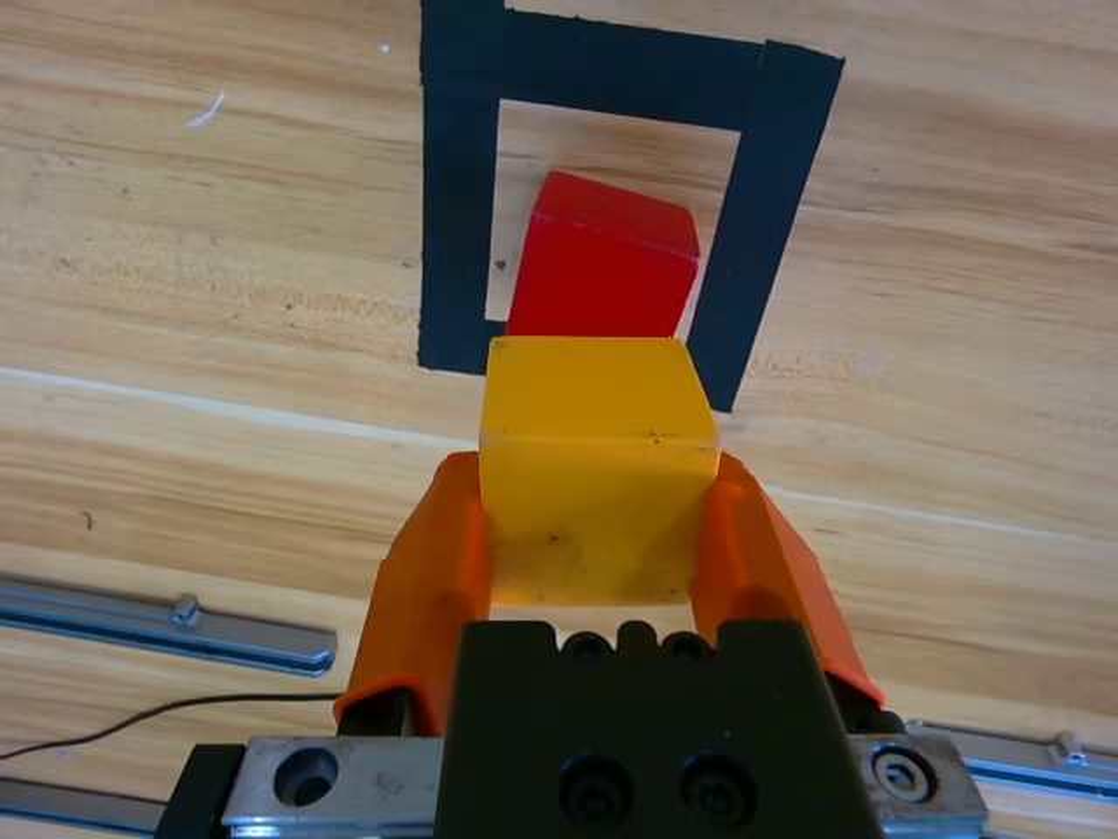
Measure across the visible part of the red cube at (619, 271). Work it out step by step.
Physical size ≈ 3.9 cm
Endpoints: (523, 250), (692, 288)
Apparent size = sqrt((692 - 523)^2 + (288 - 250)^2) = 173 px
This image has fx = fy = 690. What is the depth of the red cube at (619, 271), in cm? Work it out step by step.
Depth = focal length * physical size / apparent size = 690 * 3.9 / 173 = 15.6 cm
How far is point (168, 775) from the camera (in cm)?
39.2
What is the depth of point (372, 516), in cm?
26.2
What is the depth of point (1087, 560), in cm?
24.1
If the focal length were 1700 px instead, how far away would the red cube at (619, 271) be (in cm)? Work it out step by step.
Depth = focal length * physical size / apparent size = 1700 * 3.9 / 173 = 38.3 cm
